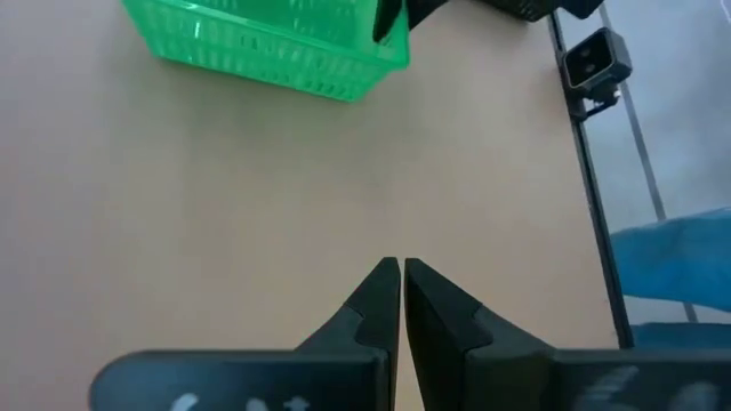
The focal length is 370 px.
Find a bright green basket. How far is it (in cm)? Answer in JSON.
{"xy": [298, 45], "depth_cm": 19.6}
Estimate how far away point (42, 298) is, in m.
0.170
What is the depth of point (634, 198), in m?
1.804
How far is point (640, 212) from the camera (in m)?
1.784
